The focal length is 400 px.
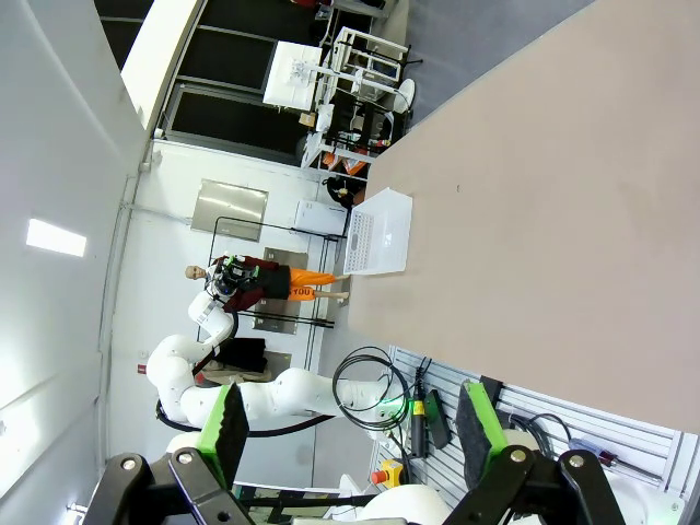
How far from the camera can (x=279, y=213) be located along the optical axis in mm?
4437

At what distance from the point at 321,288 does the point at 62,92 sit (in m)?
3.181

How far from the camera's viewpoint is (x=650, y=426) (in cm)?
41.9

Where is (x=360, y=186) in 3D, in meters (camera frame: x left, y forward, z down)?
(-0.092, 3.987, -0.906)

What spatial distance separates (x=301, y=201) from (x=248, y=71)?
1.789 metres

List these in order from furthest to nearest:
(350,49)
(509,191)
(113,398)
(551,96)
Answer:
1. (113,398)
2. (350,49)
3. (509,191)
4. (551,96)

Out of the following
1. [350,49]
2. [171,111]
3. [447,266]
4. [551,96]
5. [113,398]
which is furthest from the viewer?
[171,111]

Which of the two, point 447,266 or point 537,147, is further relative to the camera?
point 447,266

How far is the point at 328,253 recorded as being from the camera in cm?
455.4

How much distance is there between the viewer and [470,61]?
238.0 centimetres

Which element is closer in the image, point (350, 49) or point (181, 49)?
point (350, 49)

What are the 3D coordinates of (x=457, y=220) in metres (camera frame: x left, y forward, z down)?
(-0.216, 0.786, -0.112)

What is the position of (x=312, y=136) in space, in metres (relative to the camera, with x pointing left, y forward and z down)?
(0.372, 3.623, -1.326)

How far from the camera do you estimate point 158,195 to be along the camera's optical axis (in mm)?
4041

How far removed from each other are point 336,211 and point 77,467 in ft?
12.804

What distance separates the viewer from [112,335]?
3814 millimetres

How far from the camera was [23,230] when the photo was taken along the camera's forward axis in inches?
71.66

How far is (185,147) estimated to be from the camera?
414.7 centimetres

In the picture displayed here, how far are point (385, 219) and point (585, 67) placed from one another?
0.724m

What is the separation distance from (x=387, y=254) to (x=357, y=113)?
2572mm

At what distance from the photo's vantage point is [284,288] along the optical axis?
3.734m

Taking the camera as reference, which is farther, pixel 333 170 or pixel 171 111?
pixel 171 111

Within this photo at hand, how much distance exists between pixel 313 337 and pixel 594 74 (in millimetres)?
4199
